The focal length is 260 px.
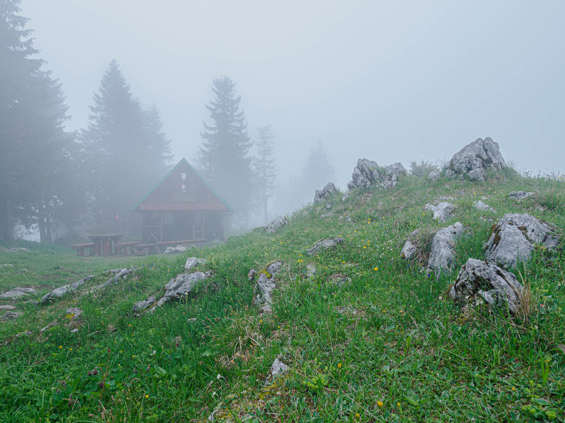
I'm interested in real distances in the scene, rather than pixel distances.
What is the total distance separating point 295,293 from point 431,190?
7.76m

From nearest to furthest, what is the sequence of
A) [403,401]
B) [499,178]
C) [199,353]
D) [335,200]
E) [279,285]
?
[403,401] < [199,353] < [279,285] < [499,178] < [335,200]

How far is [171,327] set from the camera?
14.3ft

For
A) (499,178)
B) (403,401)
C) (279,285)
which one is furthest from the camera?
(499,178)

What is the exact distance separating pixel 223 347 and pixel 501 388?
9.10 feet

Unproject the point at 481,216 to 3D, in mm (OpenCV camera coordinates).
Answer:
(4164, 112, 5453)

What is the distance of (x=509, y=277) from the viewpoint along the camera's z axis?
278cm

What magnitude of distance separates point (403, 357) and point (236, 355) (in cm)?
177

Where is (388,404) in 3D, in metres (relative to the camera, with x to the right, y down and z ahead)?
(0.83, 1.52, 2.05)

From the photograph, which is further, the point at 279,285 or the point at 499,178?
the point at 499,178

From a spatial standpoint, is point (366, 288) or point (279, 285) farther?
point (279, 285)

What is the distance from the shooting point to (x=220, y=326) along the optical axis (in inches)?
149

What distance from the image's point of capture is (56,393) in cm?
296

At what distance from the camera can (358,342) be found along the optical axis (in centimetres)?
278

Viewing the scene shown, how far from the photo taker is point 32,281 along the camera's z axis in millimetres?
8954

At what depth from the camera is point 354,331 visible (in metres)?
2.96

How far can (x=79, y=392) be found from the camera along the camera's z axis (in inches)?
117

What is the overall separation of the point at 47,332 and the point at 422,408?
6.07 meters

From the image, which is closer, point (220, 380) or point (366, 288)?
point (220, 380)

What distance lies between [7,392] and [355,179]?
40.3ft

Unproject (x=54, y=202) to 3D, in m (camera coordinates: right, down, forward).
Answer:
(-21.34, -0.80, 24.55)

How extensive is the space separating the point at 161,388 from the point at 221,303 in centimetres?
236

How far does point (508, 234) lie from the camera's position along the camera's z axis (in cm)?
374
